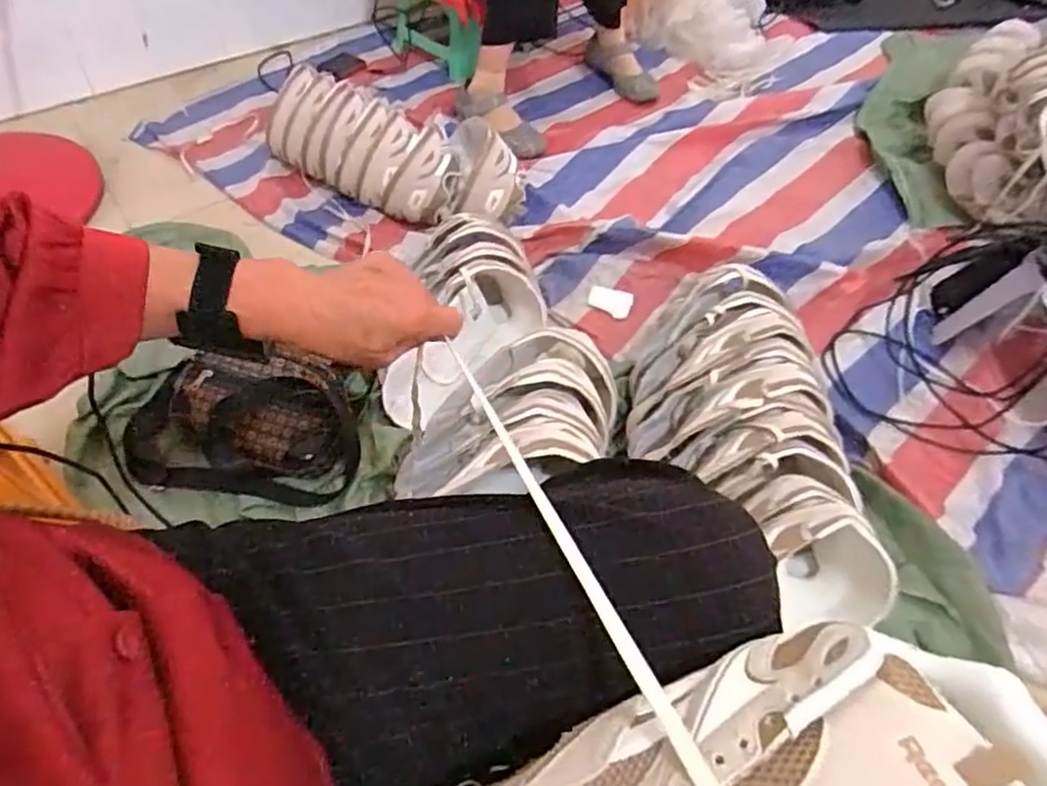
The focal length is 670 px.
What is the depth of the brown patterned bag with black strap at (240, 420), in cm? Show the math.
Opposite edges: (124, 429), (359, 462)
True size: about 30.9 cm
Size in the image = sqrt((359 - 124)^2 + (462 - 429)^2) = 237 px
Distance = focal length * true size / size in the image = 670 * 30.9 / 237 = 87.4 cm
